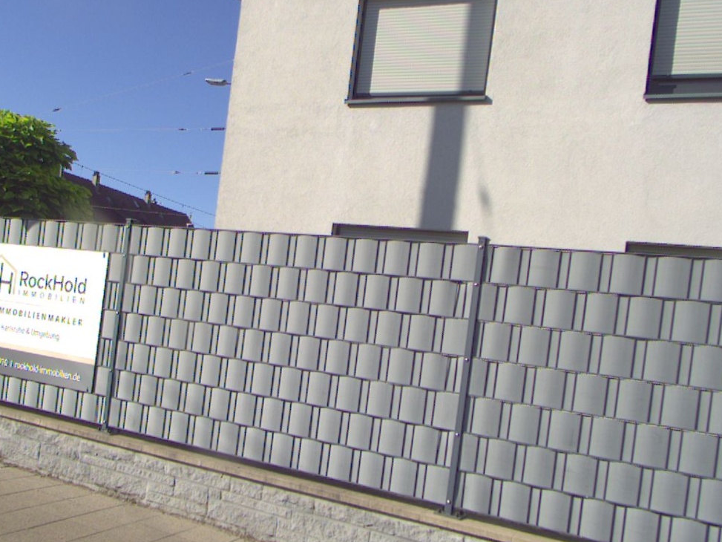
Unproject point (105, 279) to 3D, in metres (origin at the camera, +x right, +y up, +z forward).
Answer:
(-1.85, -0.05, 5.12)

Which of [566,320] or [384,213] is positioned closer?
[566,320]

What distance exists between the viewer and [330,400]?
4373mm

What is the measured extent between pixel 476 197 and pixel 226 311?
200 inches

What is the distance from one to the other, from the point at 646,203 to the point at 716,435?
17.6 ft

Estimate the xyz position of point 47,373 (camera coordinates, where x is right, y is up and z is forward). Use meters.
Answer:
(-2.37, -0.73, 5.25)

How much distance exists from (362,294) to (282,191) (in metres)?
5.84

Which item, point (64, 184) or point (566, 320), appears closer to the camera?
point (566, 320)

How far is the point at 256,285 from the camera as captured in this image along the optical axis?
4.63 meters

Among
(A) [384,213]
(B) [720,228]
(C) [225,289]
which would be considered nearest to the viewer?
(C) [225,289]

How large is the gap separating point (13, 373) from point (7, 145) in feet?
13.1

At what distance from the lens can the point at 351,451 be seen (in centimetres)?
431

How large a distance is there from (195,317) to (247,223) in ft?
17.8

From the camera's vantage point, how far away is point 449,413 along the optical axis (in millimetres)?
4070

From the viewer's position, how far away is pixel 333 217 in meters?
9.72

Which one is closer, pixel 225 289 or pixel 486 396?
pixel 486 396

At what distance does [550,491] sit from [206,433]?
215 centimetres

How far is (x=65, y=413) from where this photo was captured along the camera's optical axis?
16.8 ft

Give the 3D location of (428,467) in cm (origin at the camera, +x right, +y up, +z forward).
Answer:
(37, -105, 406)

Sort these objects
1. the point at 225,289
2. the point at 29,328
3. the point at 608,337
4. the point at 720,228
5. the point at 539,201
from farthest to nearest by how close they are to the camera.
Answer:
1. the point at 539,201
2. the point at 720,228
3. the point at 29,328
4. the point at 225,289
5. the point at 608,337

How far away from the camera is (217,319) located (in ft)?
15.5

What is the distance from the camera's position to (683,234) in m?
8.43

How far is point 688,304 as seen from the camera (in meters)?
3.75
